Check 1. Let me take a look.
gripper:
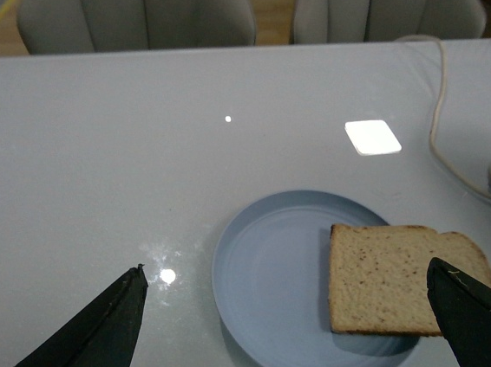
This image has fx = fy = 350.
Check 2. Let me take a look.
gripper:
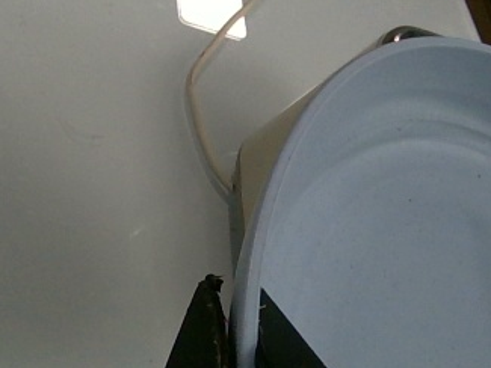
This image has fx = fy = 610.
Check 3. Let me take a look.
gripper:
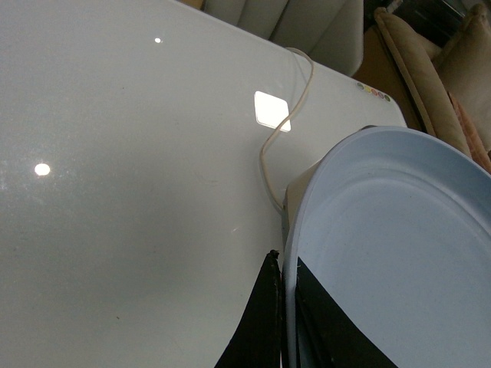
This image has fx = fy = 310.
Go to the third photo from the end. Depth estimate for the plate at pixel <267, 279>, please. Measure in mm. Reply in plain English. About 334 millimetres from the camera.
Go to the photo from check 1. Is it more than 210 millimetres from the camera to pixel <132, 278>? no
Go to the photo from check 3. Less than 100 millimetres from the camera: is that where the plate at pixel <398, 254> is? no
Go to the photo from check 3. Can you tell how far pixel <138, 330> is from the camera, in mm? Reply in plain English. Pixel <138, 330> sits about 319 millimetres away.
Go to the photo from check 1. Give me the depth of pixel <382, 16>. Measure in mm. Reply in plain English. It's about 848 millimetres away.
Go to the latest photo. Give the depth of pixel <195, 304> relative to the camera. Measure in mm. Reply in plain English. 359 millimetres.
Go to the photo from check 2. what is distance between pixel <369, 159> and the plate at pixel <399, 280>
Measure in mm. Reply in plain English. Roughly 30 millimetres.
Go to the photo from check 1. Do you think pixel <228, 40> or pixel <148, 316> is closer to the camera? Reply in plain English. Pixel <148, 316>, it seems.
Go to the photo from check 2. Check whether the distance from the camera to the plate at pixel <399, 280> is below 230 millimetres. yes
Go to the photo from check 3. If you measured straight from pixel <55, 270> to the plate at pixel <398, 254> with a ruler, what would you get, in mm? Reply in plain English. roughly 315 millimetres
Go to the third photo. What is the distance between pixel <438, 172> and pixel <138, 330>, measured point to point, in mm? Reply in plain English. About 310 millimetres, straight-line.
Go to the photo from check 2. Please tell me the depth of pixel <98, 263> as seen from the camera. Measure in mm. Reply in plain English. The camera is 399 millimetres from pixel <98, 263>.
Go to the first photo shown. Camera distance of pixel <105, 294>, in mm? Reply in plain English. About 80 millimetres from the camera.
